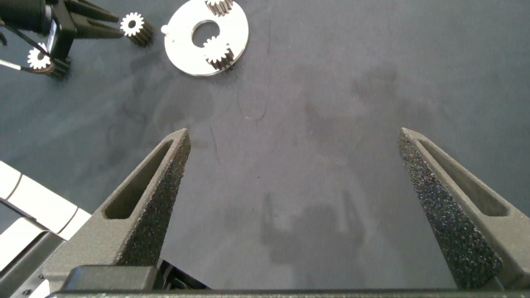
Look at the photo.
will need to grip the small gear at pixel <218, 52>, how wide is it
Reply in plain English.
Answer:
I'd put it at 3.7 centimetres.
Now find how far the small gear at pixel <218, 52> is from the smaller gear at pixel <137, 29>. Reply in plain English.
Answer:
Estimated: 15.2 centimetres.
